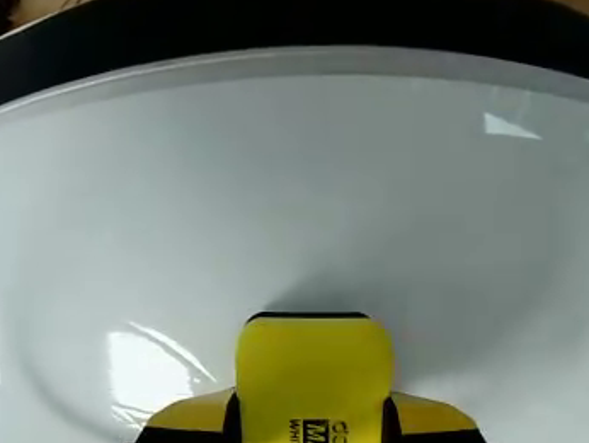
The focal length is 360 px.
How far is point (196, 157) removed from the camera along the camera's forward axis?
0.147m

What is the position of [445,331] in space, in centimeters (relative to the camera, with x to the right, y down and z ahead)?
(6.1, 4.4, 13.3)

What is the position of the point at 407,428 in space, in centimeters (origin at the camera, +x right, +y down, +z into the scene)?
(2.8, 5.1, 7.5)

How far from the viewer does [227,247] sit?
0.464ft

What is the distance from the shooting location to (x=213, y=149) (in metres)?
0.147

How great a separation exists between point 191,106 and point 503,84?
148 mm

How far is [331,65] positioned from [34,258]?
17.1 cm

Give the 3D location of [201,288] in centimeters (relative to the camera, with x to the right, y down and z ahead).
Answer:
(-3.8, 2.7, 14.0)

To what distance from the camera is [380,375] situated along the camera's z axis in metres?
0.093

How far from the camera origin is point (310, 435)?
0.089 meters

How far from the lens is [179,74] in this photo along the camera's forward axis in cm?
15.3

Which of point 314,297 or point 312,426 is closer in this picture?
point 312,426

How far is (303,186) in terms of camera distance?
0.143 m

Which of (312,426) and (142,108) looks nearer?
(312,426)

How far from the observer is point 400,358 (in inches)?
5.20

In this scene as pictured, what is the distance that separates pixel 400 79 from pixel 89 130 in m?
0.149

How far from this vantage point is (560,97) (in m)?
0.143

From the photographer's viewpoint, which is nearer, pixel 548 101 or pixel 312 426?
pixel 312 426

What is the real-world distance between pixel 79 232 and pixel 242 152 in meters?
0.086

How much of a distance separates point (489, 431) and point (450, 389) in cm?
3.4

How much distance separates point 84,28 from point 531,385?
30.4cm
